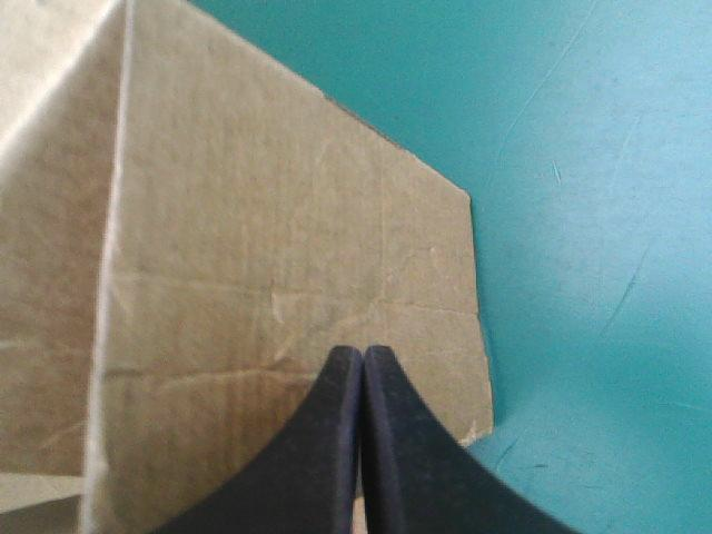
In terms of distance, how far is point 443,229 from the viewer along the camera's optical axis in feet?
0.710

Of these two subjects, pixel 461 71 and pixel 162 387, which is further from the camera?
pixel 461 71

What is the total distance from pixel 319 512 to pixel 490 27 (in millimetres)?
241

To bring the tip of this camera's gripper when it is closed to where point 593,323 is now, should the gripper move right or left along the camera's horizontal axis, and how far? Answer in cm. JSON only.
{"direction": "right", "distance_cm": 9.4}

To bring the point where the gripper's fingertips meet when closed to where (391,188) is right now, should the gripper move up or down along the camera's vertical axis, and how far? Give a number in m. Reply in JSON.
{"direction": "up", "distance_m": 0.050}

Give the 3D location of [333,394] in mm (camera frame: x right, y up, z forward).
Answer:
(-4, -26, 95)

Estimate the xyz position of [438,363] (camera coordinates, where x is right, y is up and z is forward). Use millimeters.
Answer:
(30, -44, 198)

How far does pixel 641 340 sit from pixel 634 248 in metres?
0.036

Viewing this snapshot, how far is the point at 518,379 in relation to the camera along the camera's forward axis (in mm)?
232

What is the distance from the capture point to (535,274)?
23.3 cm

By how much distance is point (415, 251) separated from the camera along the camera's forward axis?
19.2 centimetres

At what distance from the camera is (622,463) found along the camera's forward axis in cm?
21.1

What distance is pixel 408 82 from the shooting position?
271 millimetres

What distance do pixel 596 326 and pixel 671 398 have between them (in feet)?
0.116

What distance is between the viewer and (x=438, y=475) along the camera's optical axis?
0.238 feet

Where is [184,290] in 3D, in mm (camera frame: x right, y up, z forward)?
(-33, -10, 106)

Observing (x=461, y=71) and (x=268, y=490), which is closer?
(x=268, y=490)

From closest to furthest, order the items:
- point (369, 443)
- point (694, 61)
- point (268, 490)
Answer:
1. point (268, 490)
2. point (369, 443)
3. point (694, 61)

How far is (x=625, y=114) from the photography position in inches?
8.81

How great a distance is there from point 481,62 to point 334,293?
0.519 feet

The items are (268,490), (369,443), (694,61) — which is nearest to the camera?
(268,490)

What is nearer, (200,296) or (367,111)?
(200,296)

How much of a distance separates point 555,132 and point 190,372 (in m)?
0.189

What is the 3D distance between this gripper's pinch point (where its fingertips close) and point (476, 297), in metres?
0.129

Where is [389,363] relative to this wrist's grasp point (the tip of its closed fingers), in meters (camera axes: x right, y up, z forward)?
(0.006, 0.008, -0.014)

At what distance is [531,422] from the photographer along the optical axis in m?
0.228

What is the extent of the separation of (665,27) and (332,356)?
0.200m
